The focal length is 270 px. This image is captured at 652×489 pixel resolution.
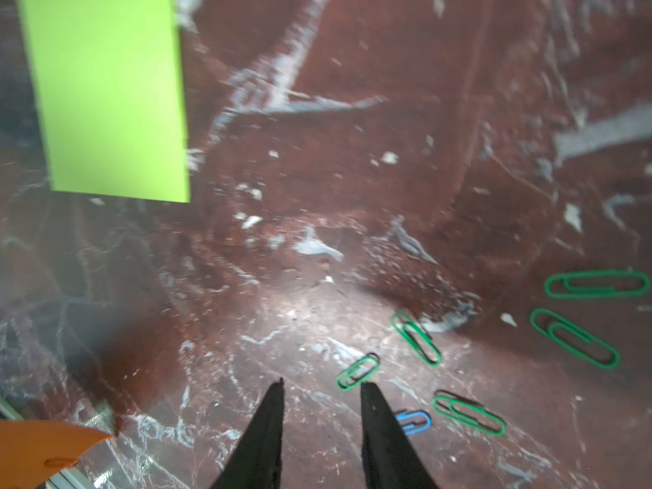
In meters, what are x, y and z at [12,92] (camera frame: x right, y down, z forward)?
(-0.265, -0.119, 0.224)

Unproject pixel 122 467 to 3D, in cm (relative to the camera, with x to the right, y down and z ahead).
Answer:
(-19.5, 19.9, 26.1)

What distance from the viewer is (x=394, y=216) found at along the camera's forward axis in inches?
4.66

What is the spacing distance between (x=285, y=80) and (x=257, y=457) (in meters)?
0.133

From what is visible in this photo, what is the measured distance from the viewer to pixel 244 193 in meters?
0.147

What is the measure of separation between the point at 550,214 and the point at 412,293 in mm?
56

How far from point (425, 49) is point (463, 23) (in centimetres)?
1.3

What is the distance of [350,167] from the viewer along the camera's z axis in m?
0.122

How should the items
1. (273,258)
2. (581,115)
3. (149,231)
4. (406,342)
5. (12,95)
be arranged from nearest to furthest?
1. (581,115)
2. (406,342)
3. (273,258)
4. (149,231)
5. (12,95)

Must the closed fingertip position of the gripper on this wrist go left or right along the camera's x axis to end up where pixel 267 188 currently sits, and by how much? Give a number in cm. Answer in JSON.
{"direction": "left", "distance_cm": 2.9}

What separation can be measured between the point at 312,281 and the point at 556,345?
0.330 ft

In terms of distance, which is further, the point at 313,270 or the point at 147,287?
the point at 147,287

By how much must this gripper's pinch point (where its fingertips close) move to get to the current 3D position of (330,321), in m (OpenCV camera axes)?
(0.003, -0.013, 0.045)

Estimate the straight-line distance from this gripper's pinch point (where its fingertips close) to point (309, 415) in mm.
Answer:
74

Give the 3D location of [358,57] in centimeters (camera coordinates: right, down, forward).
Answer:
(1.3, -7.2, 11.2)

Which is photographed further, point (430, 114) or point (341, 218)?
point (341, 218)

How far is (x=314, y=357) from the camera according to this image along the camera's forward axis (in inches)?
5.83

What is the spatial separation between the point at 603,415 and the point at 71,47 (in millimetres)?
337

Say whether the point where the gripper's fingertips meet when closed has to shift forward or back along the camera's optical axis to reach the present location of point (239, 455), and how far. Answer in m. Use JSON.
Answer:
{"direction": "back", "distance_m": 0.031}

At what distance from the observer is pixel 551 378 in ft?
0.348

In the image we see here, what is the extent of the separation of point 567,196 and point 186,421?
259 mm

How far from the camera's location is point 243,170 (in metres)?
0.145

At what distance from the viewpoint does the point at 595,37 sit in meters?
0.085

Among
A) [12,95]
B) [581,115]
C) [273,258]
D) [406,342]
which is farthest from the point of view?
[12,95]

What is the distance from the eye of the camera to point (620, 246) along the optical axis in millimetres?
92

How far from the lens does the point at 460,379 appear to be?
12.0 centimetres
